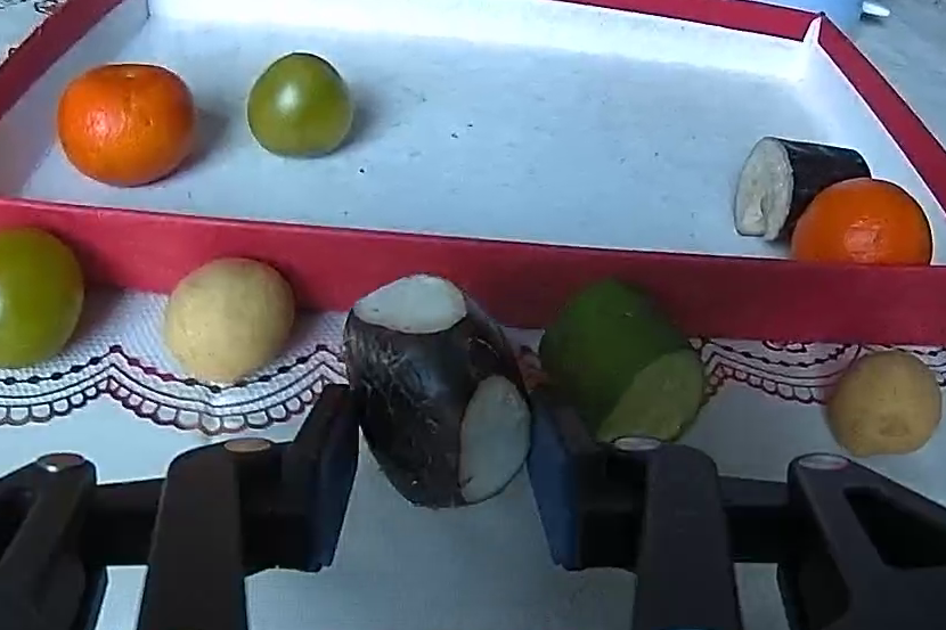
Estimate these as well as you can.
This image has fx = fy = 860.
Does the green tomato seen at <299, 106> have a width larger than 0.019 meters? Write 1 for yes and 0 for no. 1
Taking the dark chunk as the fixed target, in which direction, right or left, must the green tomato seen at <299, 106> travel within the frame? right
